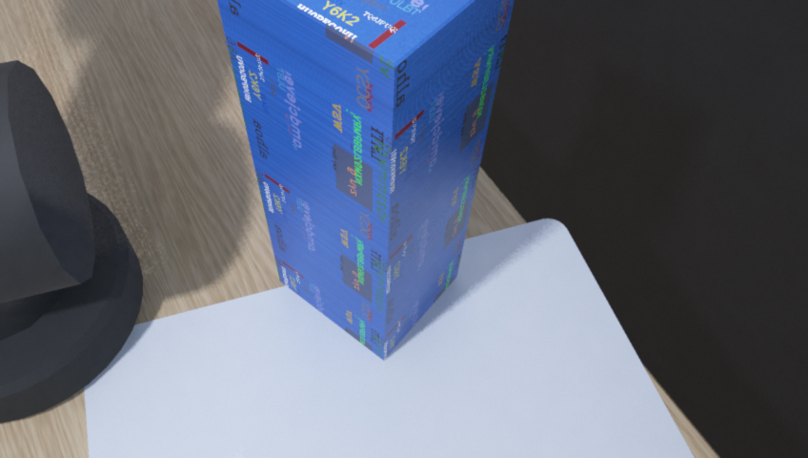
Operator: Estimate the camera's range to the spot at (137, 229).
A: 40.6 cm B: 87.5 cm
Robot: A
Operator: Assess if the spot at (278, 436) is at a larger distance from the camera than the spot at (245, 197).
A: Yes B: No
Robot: B
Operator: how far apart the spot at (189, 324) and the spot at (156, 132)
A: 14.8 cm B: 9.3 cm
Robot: A
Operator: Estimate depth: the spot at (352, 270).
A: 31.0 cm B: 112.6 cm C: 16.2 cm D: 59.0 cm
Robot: A
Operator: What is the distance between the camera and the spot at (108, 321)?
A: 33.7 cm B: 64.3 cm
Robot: A
